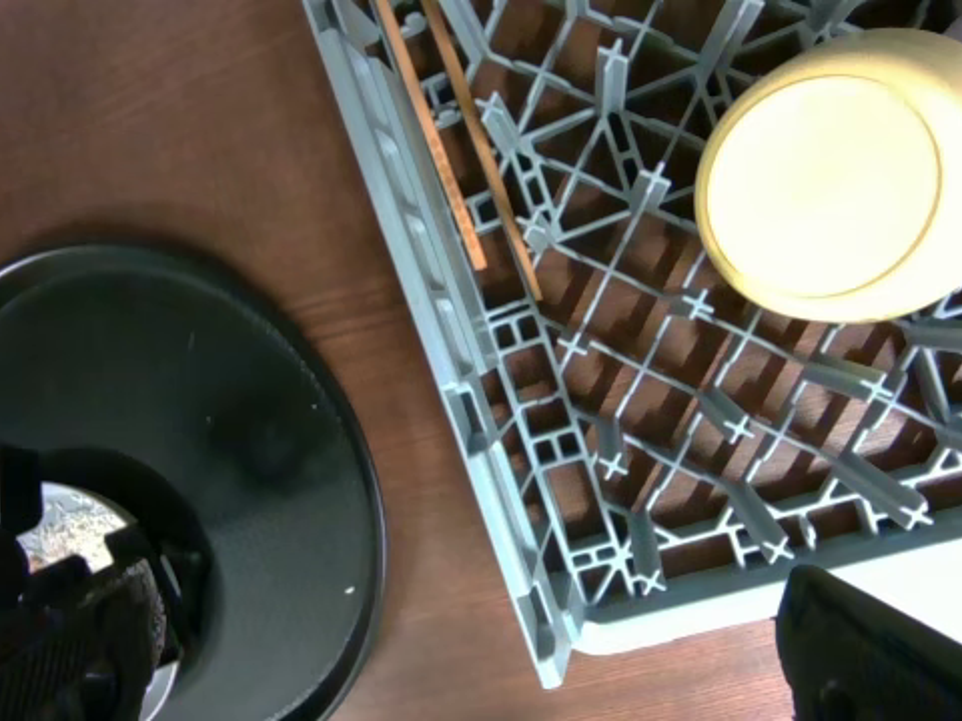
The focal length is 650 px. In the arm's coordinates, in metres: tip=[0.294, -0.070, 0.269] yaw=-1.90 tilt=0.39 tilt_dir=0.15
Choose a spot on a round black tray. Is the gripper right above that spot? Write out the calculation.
Round black tray: at (113, 359)
Where the gripper would land: (558, 383)
Gap right in the image: about -0.288 m
Gap up in the image: about 0.006 m
Image right, in the arm's axes = (cos(yaw), sin(yaw)) = (cos(-1.90), sin(-1.90)) = (-0.323, -0.946)
Image up, in the arm's axes = (-sin(yaw), cos(yaw)) = (0.946, -0.323)
Move = gap right * image right + gap up * image up = -0.288 * (-0.323, -0.946) + 0.006 * (0.946, -0.323) = (0.099, 0.271) m
Goal = tip + move = (0.294, -0.070) + (0.099, 0.271) = (0.393, 0.201) m
Distance to move = sqrt(0.099^2 + 0.271^2) = 0.289 m
Lined up (within 0.02 m)? 0.289 >= 0.02, so no
